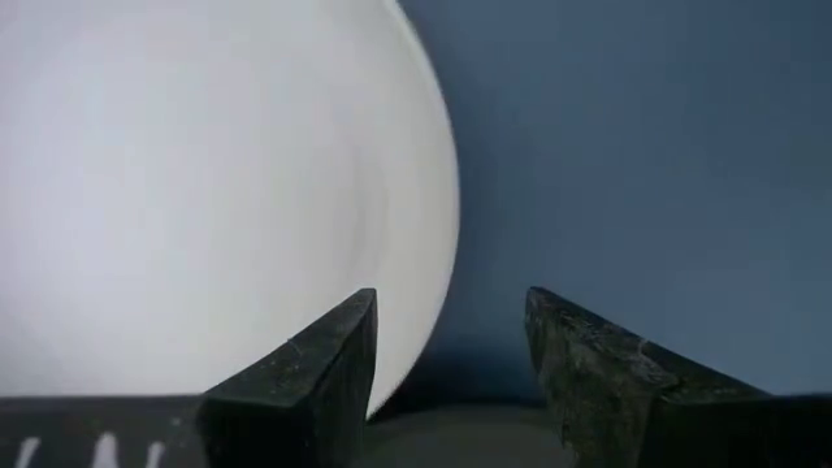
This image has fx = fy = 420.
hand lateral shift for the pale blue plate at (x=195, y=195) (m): 0.09 to the left
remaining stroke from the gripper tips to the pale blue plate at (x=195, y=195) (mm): 44
